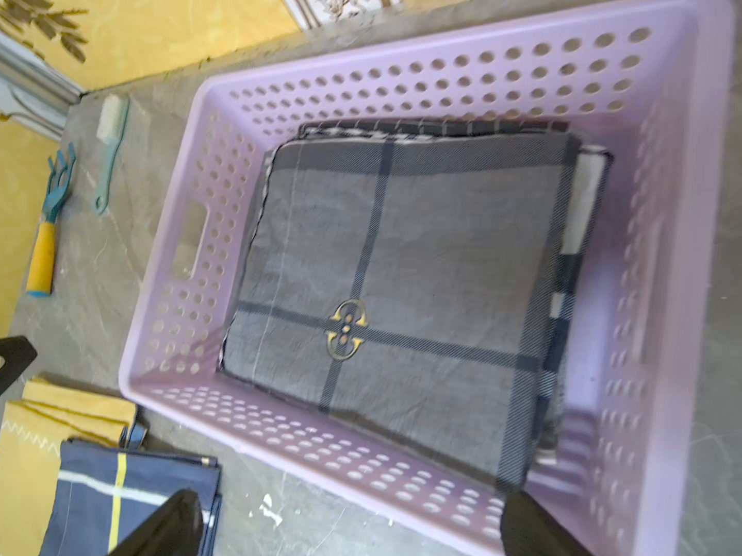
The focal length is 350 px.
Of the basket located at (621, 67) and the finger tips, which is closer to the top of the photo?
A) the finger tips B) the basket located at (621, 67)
B)
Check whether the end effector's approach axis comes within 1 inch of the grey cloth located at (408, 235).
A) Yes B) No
B)
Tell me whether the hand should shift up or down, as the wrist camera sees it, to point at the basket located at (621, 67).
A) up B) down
A)
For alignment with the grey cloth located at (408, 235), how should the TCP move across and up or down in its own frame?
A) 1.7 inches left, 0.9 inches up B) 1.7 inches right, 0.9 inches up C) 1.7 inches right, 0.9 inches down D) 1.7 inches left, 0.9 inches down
B)
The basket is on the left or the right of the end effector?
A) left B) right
B)
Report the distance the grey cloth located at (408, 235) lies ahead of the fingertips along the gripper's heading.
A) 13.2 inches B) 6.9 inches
B)
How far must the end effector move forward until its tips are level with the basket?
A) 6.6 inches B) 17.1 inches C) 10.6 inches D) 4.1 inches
A)
